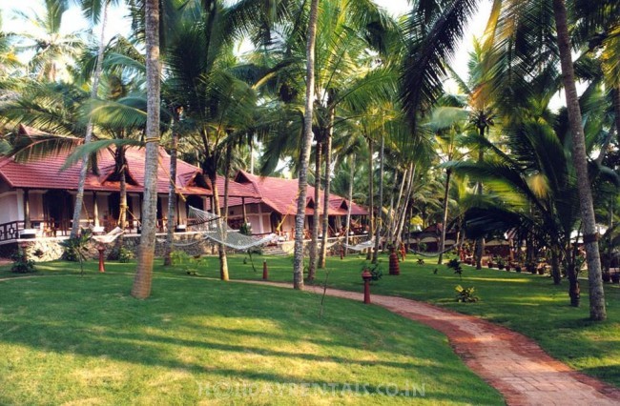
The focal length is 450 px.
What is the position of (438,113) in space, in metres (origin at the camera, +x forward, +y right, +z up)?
(15.73, 4.46, 3.10)

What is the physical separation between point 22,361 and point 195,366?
1541 millimetres

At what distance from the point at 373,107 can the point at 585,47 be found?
6485mm

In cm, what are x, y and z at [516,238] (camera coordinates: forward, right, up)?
(1111, 507, -88)

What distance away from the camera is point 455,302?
10133mm

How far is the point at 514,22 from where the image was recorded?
26.5 ft

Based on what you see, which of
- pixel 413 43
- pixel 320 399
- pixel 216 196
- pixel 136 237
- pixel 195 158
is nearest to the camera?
pixel 320 399

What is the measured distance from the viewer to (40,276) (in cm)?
882

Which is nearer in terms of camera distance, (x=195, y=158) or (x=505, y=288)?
(x=505, y=288)

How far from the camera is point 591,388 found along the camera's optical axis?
16.9ft

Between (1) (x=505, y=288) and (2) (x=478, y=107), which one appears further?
(1) (x=505, y=288)

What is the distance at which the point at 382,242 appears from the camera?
27297mm

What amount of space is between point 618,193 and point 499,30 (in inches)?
224

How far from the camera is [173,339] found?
16.2ft

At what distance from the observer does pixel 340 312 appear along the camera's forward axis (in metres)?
7.32

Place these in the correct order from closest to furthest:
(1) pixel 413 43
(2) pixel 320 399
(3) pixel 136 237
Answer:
(2) pixel 320 399 → (1) pixel 413 43 → (3) pixel 136 237

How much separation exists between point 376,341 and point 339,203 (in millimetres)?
25481

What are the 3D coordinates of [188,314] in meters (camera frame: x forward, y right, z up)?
(5.84, -1.57, -1.43)

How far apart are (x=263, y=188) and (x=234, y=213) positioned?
2.32 metres

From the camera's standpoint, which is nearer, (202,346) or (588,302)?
(202,346)

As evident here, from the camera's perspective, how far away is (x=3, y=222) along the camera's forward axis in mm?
16500

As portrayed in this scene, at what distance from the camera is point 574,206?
364 inches

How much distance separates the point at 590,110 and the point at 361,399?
34.5 feet
